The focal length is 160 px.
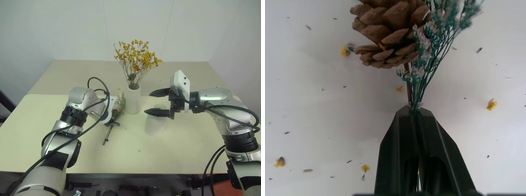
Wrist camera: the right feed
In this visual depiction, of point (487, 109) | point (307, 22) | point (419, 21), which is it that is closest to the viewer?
point (419, 21)

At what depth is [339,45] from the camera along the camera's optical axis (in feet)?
0.342

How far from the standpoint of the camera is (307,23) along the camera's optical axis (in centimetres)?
9.9

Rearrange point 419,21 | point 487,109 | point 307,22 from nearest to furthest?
1. point 419,21
2. point 307,22
3. point 487,109

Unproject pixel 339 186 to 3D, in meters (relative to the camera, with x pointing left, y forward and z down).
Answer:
(0.043, 0.123, 0.068)

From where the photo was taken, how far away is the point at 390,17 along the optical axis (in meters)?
0.076

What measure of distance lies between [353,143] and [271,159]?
5.9 cm

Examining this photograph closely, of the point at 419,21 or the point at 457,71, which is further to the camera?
the point at 457,71

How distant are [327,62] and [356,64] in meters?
0.019

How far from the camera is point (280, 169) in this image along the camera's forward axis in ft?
0.378

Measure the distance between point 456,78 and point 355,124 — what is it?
7.7 cm

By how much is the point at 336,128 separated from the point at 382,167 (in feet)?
0.213

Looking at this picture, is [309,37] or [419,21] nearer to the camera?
[419,21]

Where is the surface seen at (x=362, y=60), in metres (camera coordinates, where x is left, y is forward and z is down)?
(0.018, 0.088, -0.021)

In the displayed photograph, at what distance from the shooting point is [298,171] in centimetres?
11.7

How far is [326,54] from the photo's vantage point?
104mm

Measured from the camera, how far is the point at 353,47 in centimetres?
10.5

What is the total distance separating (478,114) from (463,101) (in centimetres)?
1.9

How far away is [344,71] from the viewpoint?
4.24 inches

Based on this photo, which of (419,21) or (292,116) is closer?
(419,21)

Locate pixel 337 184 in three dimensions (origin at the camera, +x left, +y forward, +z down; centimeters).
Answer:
(4.4, 12.3, 6.6)

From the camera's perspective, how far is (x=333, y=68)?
10.7 cm
